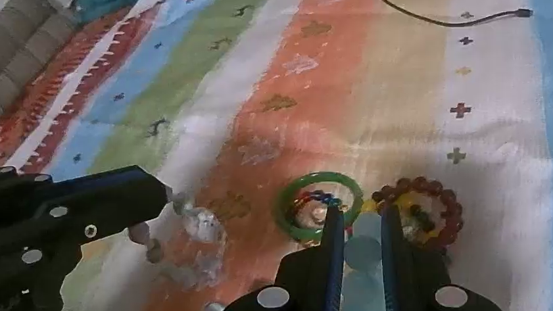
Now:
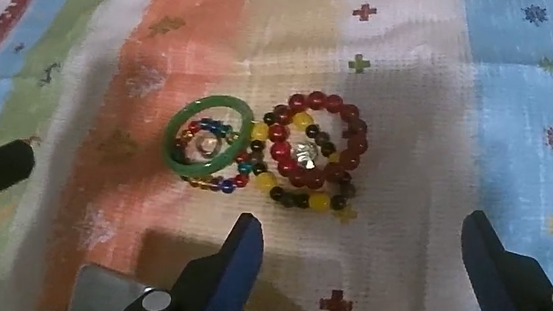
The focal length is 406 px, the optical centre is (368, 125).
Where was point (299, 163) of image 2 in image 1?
[403, 236]
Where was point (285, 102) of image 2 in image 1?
[391, 184]
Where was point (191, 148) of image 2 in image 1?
[303, 215]
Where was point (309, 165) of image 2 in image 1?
[412, 239]
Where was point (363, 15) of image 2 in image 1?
[459, 113]
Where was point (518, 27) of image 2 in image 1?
out of view
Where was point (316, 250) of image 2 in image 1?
hidden
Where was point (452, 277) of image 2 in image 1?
out of view
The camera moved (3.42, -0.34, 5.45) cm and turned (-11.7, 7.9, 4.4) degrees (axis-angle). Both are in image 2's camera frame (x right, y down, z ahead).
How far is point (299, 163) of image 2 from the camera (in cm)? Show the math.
Match in image 1: (403, 236)
Lens distortion: small
Corrected for the turn = (403, 236) rotated by (11.7, -7.9, -4.4) degrees = (352, 149)
Parallax in x = 352 − 299 = 53 px
Pixels from centre = 352 − 368 = -16 px
Depth = (focal length × move right − pixels from centre × move ahead) ÷ parallax = (406 × 3.42 − (-16) × 5.45) ÷ 53 = (1388.52 − (-87.2)) ÷ 53 = 1475.72 ÷ 53 = 27.8 cm
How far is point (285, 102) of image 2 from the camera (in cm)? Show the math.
Match in image 1: (391, 184)
Lens distortion: small
Corrected for the turn = (391, 184) rotated by (11.7, -7.9, -4.4) degrees = (336, 101)
Parallax in x = 336 − 285 = 51 px
Pixels from centre = 336 − 368 = -32 px
Depth = (focal length × move right − pixels from centre × move ahead) ÷ parallax = (406 × 3.42 − (-32) × 5.45) ÷ 51 = (1388.52 − (-174.4)) ÷ 51 = 1562.92 ÷ 51 = 30.6 cm
